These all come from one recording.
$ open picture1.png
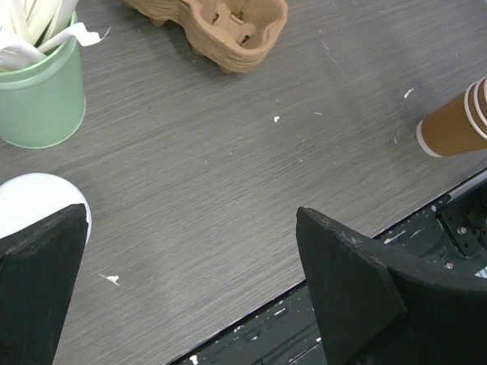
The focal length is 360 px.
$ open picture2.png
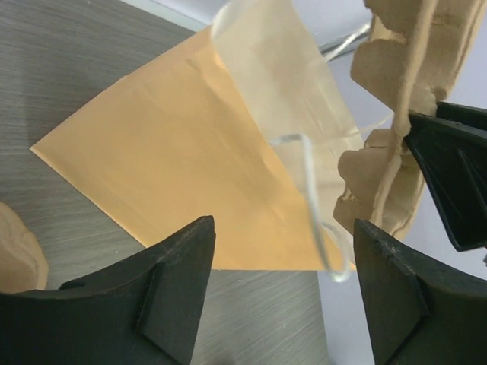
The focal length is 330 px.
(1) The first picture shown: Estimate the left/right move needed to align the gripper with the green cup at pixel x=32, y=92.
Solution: 12.4 cm to the left or so.
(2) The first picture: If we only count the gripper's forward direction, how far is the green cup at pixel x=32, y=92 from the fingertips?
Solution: The green cup at pixel x=32, y=92: 13.9 cm.
